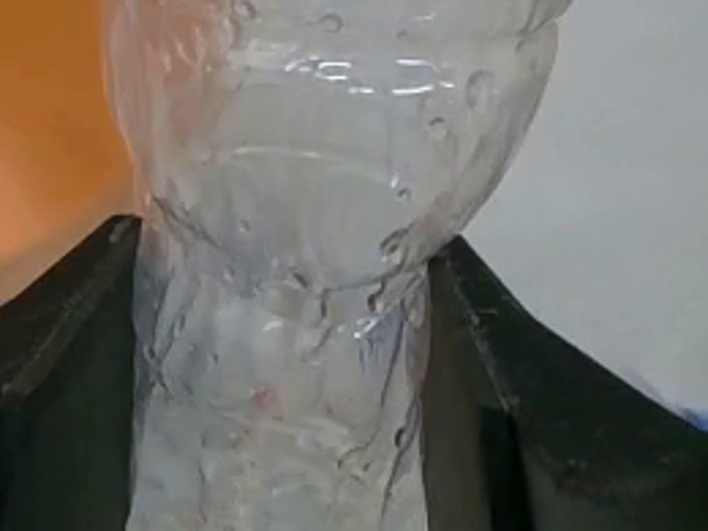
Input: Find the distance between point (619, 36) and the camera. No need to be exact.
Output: 73 cm
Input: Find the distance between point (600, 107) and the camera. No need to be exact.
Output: 69 cm
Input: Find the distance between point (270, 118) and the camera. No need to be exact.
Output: 13 cm
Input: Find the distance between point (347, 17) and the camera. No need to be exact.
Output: 13 cm
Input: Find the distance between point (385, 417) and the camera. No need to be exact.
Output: 13 cm
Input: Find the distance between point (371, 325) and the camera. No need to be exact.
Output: 13 cm
